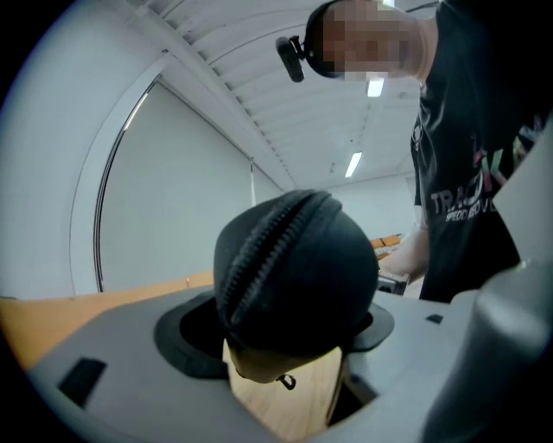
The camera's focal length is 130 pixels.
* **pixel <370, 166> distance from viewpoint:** 3.19m
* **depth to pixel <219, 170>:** 1.37m
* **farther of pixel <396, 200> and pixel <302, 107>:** pixel <396, 200>
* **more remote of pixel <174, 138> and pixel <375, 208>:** pixel <375, 208>
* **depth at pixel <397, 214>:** 3.30m
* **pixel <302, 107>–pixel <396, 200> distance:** 4.10m
